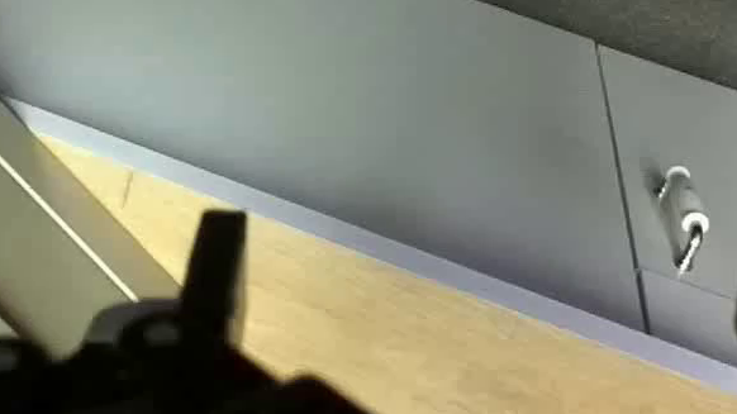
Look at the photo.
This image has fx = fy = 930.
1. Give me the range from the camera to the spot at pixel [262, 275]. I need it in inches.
Approximately 21.6 in.
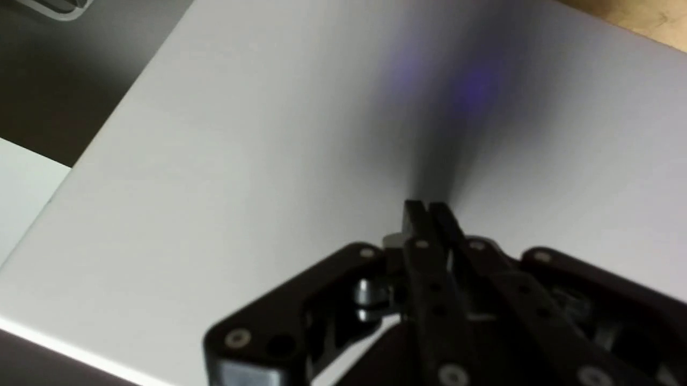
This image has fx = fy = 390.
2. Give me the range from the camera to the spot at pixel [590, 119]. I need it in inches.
Approximately 7.5 in.
